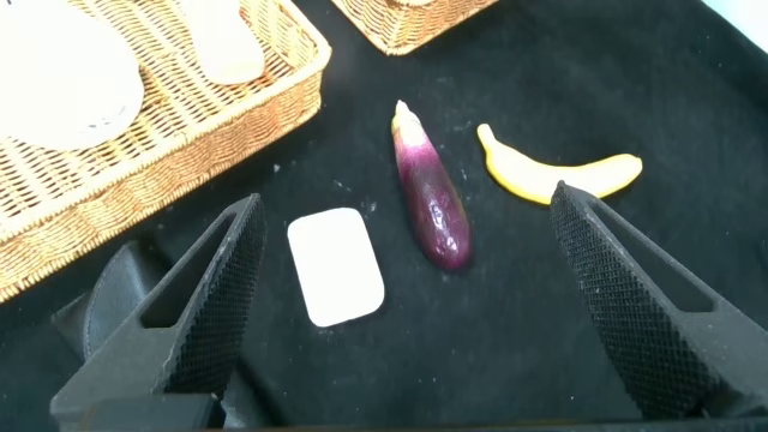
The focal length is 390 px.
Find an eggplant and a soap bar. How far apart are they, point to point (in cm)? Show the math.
Eggplant: at (433, 205), depth ≈ 31.8 cm
Soap bar: at (336, 267), depth ≈ 29.3 cm
Offset in the image plane ≈ 9.0 cm
Depth offset = 31.8 - 29.3 = 2.5 cm
Distance = √(offset in the image plane² + depth offset²) = √(9.0² + 2.5²) = 9.3 cm
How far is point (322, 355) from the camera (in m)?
0.286
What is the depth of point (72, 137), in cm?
28.5
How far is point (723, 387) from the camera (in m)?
0.062
